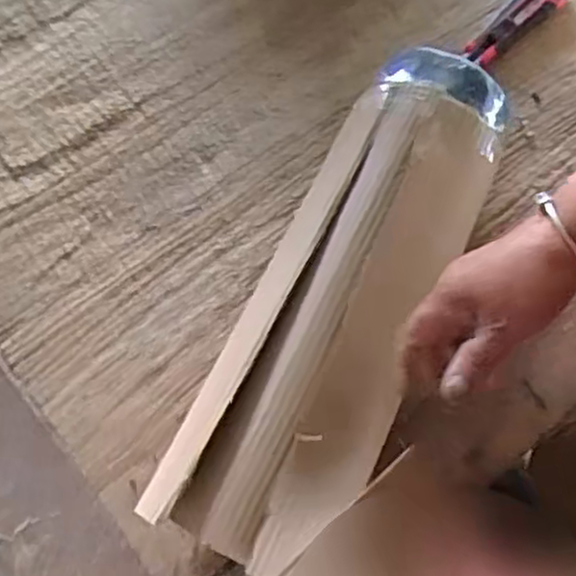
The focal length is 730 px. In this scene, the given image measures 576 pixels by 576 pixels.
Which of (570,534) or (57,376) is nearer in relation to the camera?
(57,376)

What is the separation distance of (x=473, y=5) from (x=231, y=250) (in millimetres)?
376

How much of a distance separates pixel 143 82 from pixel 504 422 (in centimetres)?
48.0

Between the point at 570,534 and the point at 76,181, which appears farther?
the point at 570,534

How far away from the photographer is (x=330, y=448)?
547 millimetres

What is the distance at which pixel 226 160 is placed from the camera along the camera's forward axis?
717 mm

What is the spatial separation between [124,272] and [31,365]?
4.53 inches

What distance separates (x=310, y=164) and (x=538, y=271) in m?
0.359

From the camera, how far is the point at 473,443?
61.5cm

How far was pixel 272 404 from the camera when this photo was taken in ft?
1.791

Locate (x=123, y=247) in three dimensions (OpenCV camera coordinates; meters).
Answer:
(-0.153, -0.038, 0.691)

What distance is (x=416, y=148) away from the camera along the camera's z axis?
0.569 m

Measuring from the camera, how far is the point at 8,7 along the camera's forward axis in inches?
30.19

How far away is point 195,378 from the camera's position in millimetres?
649

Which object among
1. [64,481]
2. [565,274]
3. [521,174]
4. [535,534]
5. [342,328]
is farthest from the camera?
[535,534]

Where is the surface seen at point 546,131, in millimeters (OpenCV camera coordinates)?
(260, -157, 721)

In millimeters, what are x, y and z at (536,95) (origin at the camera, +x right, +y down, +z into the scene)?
(254, -196, 733)

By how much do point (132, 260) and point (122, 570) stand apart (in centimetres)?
26.8

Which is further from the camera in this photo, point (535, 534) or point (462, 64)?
point (535, 534)

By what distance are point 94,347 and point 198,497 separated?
0.199m

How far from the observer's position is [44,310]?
671mm

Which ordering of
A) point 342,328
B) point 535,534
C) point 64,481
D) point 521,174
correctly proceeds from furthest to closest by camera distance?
point 535,534 → point 521,174 → point 64,481 → point 342,328

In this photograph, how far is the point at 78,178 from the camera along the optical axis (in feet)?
2.335
